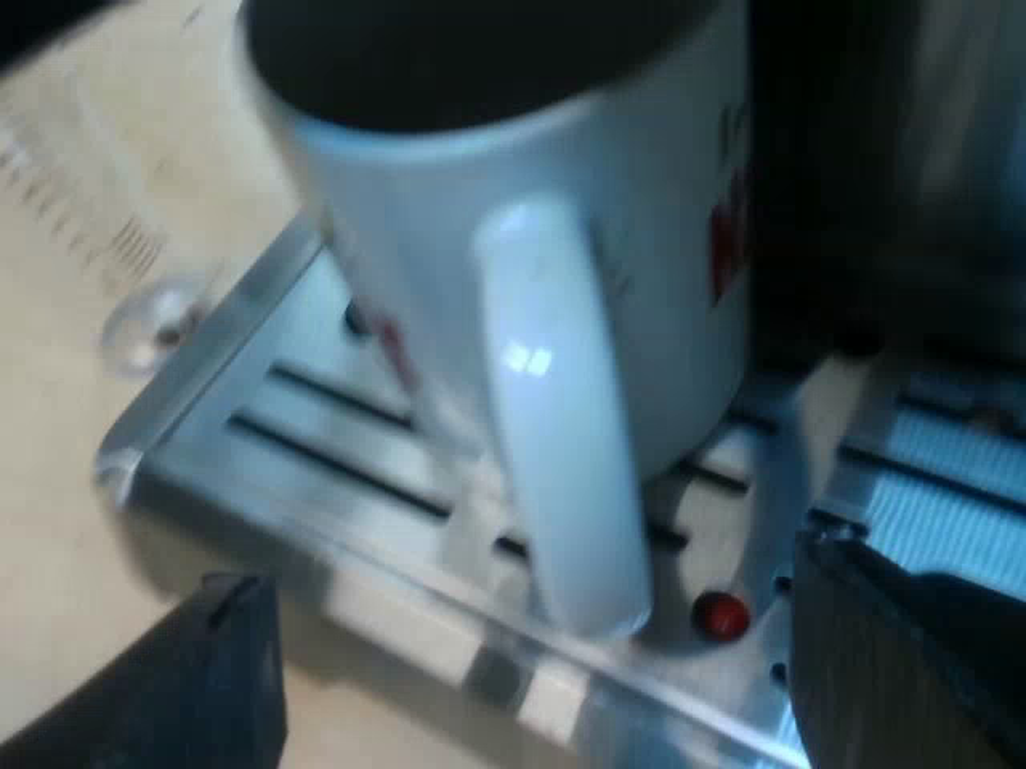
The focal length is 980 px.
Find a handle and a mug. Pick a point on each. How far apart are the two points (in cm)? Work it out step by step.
Handle: pixel (557, 404), depth ≈ 12.3 cm
Mug: pixel (525, 169), depth ≈ 13.1 cm
Gap across the image ≈ 3.2 cm
Depth gap = 13.1 - 12.3 = 0.8 cm
Distance = √(gap across the image² + depth gap²) = √(3.2² + 0.8²) = 3.3 cm
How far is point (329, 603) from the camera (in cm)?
21.0
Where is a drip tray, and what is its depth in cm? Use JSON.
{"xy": [273, 452], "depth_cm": 22.7}
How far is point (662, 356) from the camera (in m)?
0.17
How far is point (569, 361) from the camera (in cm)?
12.3
